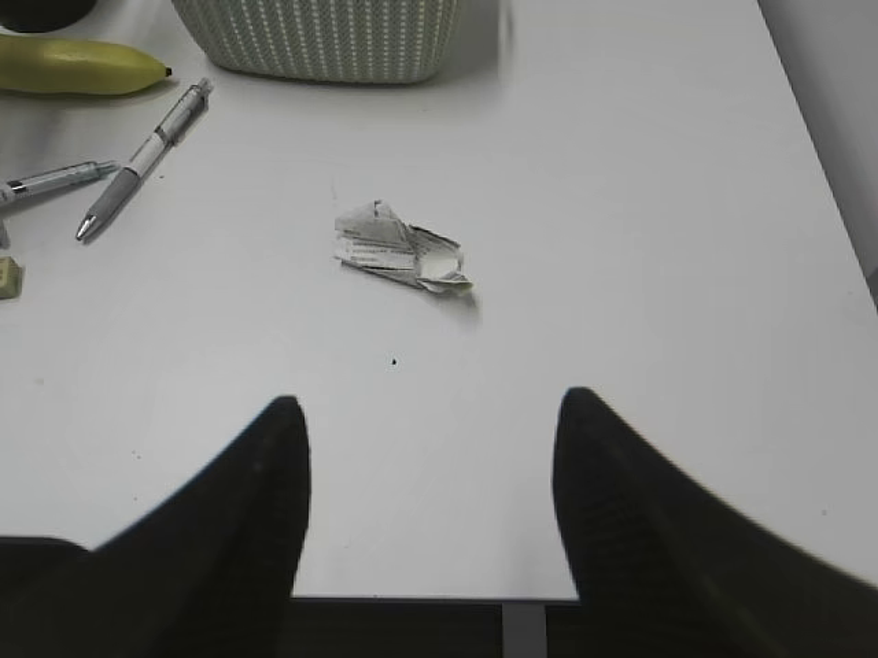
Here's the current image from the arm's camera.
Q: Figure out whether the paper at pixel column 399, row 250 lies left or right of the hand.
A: left
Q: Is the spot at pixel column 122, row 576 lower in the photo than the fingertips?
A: yes
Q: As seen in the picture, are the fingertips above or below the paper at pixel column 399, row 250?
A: below
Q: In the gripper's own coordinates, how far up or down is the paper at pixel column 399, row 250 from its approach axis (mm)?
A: 58 down
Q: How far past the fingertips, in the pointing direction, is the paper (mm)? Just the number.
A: 263
